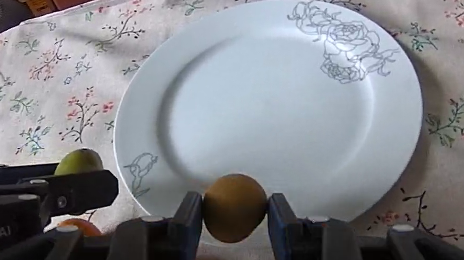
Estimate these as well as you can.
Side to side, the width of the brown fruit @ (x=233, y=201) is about 2.5 cm.
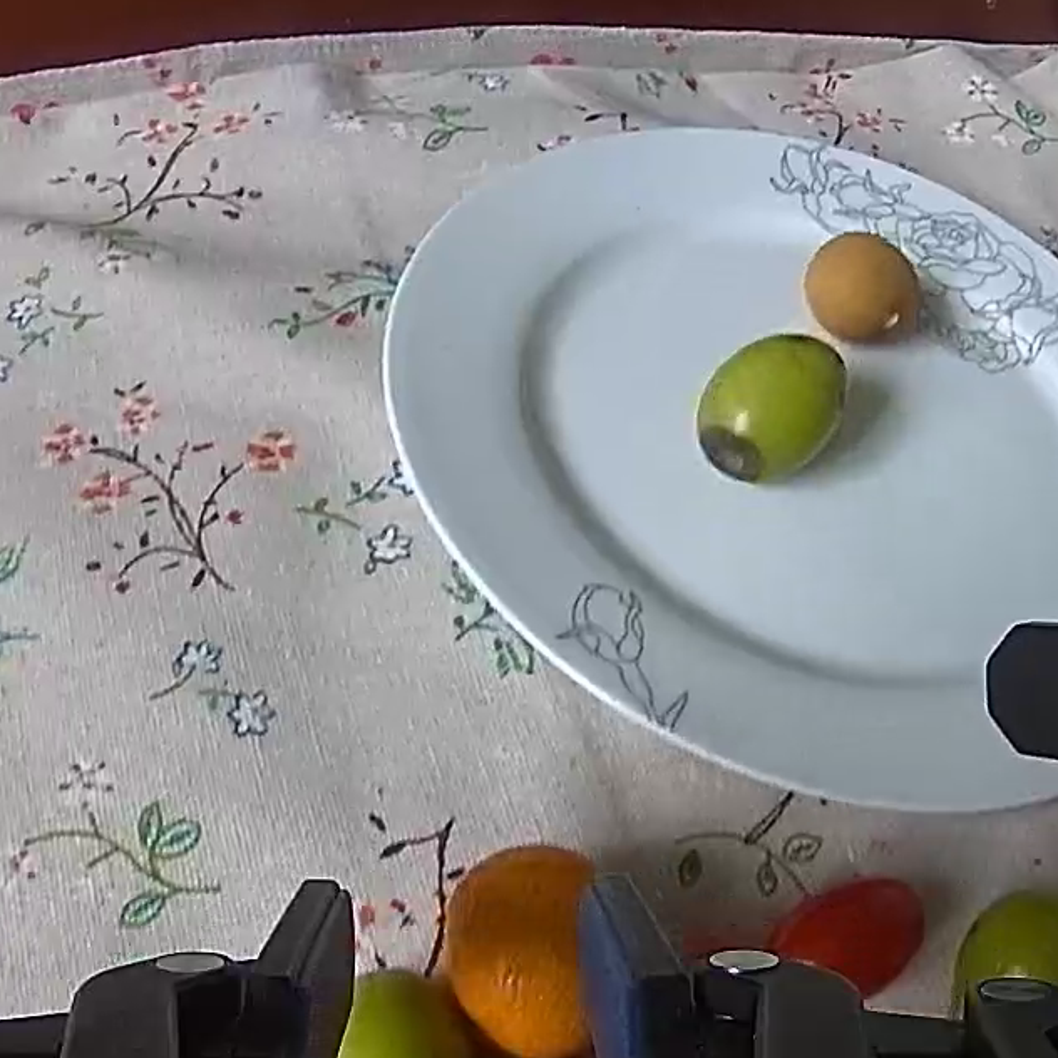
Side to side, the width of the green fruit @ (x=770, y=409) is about 3.1 cm.
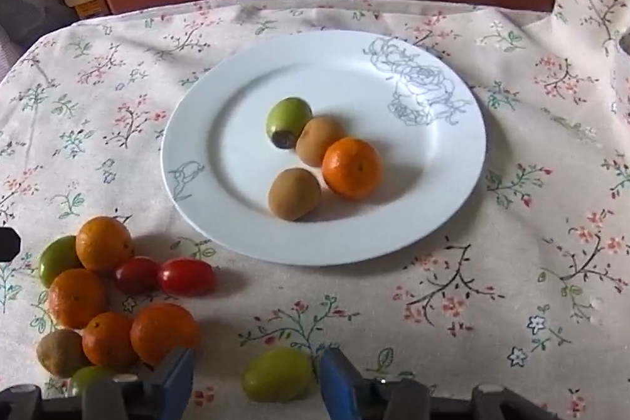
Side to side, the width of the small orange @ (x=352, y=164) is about 3.3 cm.
